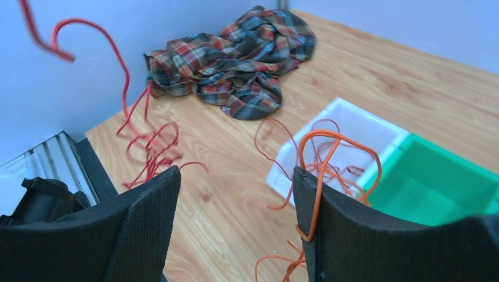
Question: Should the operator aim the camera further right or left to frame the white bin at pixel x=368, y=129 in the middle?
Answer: Right

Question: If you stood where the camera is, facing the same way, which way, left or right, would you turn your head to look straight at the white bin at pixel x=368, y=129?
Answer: Right

